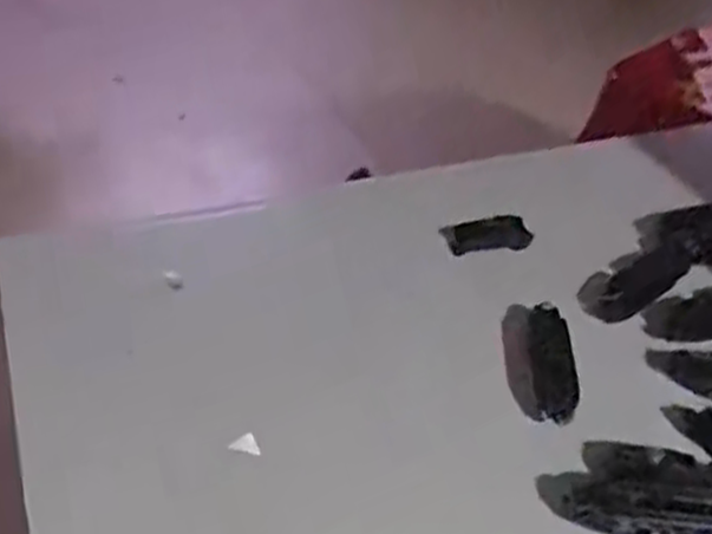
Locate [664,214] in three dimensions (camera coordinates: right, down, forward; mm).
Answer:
(193, -33, 570)

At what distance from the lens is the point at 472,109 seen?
0.72 meters

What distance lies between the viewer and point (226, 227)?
493 mm

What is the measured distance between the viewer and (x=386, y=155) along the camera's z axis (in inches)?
28.16

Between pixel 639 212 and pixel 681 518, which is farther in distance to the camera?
pixel 639 212

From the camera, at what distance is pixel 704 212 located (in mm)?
576

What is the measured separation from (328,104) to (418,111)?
0.08 m

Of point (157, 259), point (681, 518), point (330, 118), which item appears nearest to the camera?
point (681, 518)

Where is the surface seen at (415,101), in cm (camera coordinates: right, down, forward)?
(4.3, -12.1, 65.9)

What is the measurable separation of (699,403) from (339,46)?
0.29m

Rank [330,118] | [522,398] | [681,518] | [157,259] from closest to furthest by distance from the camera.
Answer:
[681,518] < [522,398] < [157,259] < [330,118]

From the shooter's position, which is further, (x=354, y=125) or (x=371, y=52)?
(x=354, y=125)

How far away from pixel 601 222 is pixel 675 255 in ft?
0.15

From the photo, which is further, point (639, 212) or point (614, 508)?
point (639, 212)

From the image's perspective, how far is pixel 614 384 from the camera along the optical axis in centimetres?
45.1

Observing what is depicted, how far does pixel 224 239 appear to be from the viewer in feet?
1.61

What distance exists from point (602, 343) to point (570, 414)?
6.5cm

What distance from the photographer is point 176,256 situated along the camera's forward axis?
0.49 meters

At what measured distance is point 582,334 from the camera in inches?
18.80

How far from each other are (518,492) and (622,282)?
0.538ft

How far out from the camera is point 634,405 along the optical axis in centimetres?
44.3

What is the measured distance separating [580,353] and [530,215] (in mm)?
123

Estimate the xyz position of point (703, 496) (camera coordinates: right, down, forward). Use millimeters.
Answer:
(149, 98, 390)
